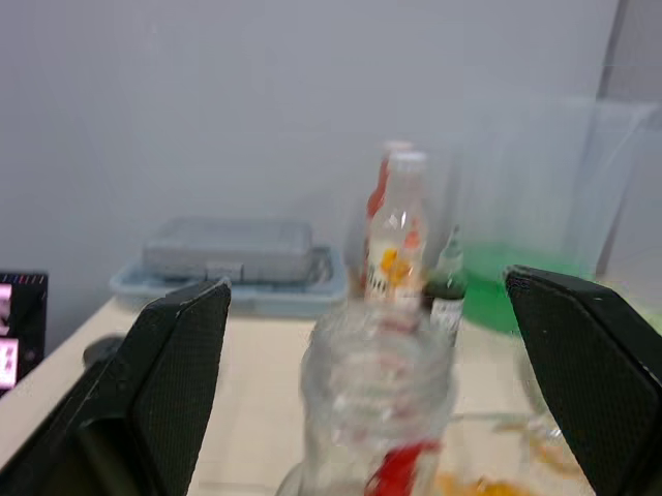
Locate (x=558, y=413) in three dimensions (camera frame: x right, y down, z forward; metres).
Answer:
(0.045, 0.034, 0.080)

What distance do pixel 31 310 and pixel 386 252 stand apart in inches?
21.29

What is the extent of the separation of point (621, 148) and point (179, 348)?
0.535 metres

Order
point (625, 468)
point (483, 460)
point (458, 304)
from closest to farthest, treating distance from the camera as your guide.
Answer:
point (625, 468) < point (483, 460) < point (458, 304)

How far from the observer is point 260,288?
0.474 meters

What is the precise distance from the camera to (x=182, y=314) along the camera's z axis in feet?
0.239

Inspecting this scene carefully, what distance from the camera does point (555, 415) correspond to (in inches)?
3.20

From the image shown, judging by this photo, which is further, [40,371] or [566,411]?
[40,371]

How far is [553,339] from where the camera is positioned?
8.1 cm

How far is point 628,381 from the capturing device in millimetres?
62

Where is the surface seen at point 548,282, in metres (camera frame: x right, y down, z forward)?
(0.046, 0.008, 0.085)

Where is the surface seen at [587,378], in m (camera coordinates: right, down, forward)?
(0.045, 0.024, 0.071)

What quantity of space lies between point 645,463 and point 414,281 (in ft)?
1.132

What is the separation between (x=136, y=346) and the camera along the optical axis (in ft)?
0.214

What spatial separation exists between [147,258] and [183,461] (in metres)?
0.438

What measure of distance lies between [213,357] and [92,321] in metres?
0.449

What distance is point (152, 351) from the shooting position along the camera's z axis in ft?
0.210

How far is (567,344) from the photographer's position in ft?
0.252

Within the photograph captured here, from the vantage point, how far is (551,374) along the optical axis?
0.270 feet

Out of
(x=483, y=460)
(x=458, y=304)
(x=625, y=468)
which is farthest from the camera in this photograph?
(x=458, y=304)

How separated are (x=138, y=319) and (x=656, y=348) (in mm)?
86

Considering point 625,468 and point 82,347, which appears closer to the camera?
point 625,468
